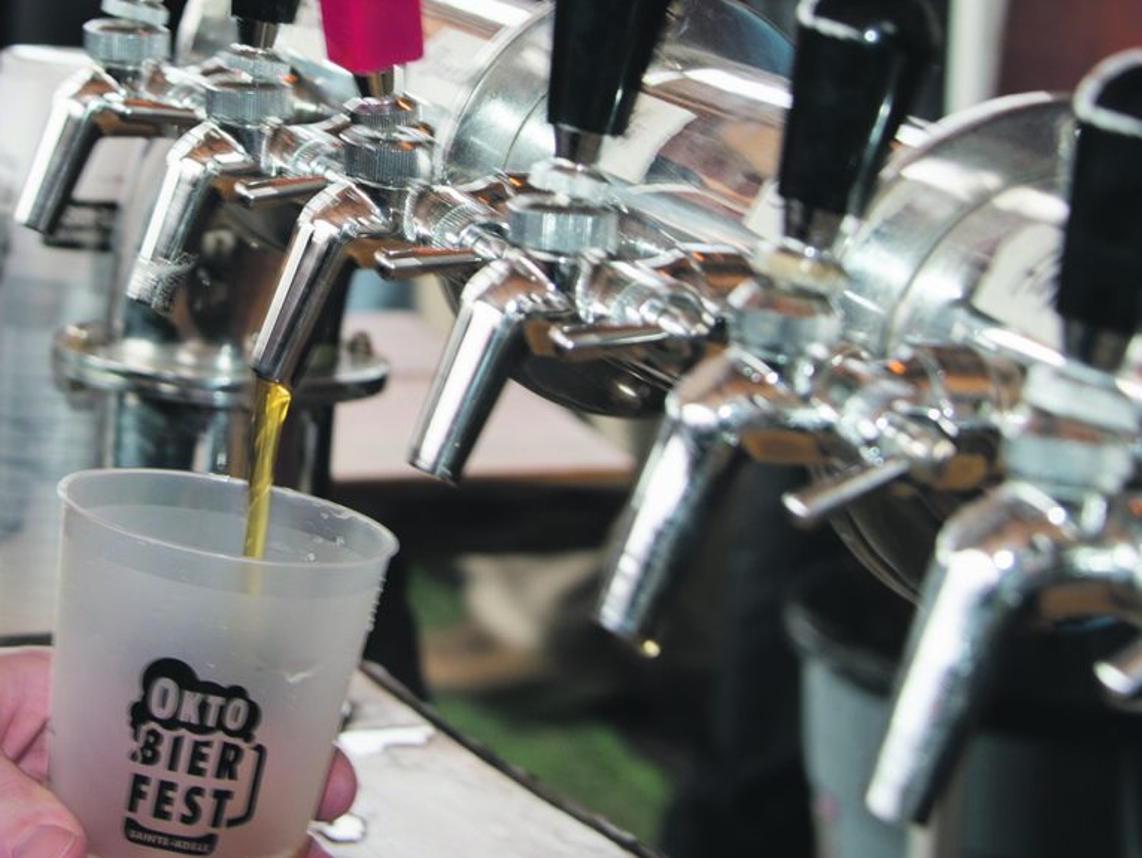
[request] What's the depth to the frosted plastic cup at (x=200, y=699) (inches)?
[reply] 35.2
[request] depth of the tap lever at (x=847, y=93)
Answer in inches.
[reply] 29.0
